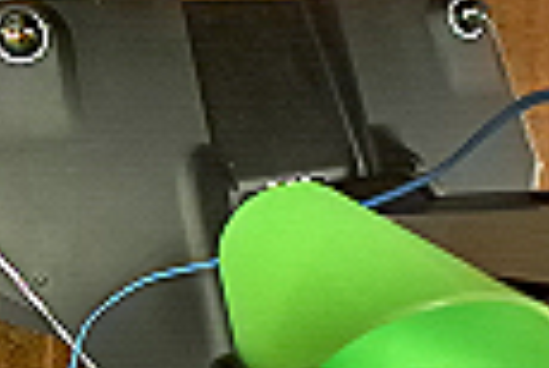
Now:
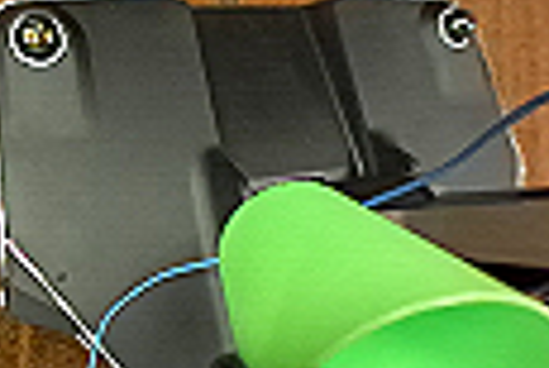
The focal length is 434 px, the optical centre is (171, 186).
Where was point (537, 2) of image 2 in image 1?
out of view
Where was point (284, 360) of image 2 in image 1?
on the gripper
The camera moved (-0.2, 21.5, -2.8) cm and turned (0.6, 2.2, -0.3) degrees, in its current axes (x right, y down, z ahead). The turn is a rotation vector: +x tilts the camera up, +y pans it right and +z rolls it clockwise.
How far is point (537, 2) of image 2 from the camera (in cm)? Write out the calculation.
Same point in image 1: out of view, so can't triangulate
Depth by eye ≈ 102.9 cm
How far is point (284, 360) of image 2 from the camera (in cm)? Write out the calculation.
Same point in image 1: it moves with the camera, so can't triangulate
Depth by eye ≈ 11.4 cm
